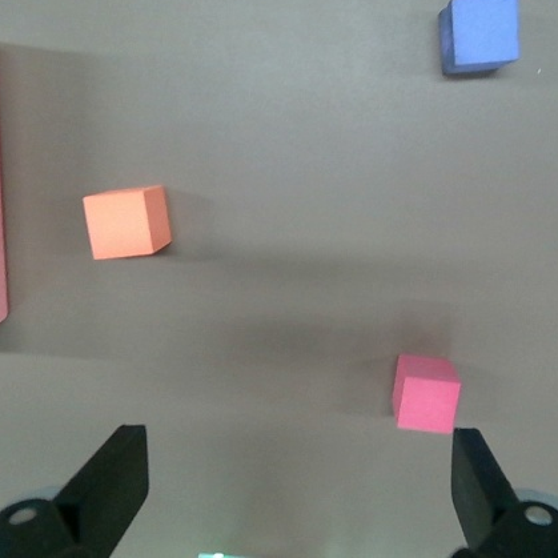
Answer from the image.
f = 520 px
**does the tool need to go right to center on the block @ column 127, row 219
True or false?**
False.

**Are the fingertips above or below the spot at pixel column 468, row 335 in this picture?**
Below.

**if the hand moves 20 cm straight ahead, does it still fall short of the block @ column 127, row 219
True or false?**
True.

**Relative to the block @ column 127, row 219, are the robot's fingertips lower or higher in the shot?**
Lower.

